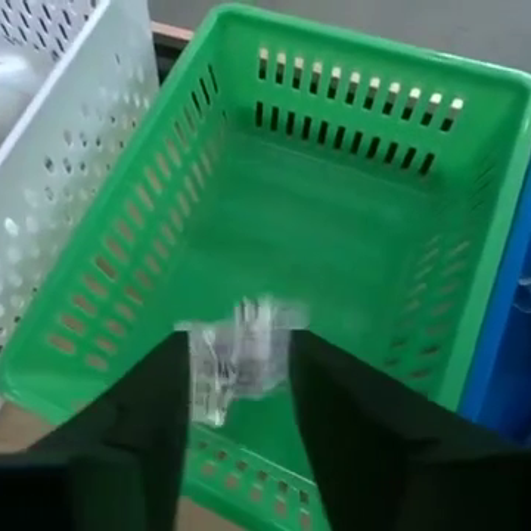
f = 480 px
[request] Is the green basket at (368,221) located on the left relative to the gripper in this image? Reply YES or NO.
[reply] NO.
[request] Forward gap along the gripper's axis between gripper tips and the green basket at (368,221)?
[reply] Approximately 3.5 in.
